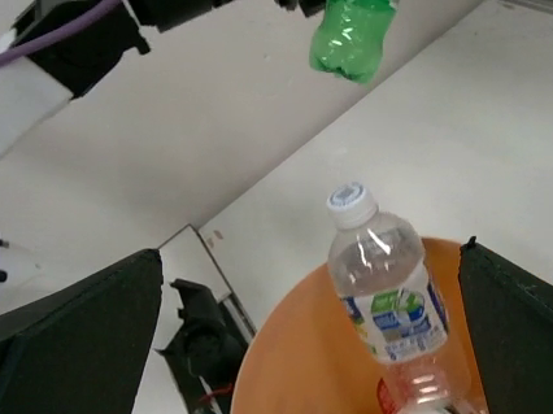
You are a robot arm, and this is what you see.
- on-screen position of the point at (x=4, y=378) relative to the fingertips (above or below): Below.
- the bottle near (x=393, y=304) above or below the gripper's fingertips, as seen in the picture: Below.
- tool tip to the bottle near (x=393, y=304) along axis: 3.2 inches.
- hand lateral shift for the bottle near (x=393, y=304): Right by 1.9 inches.
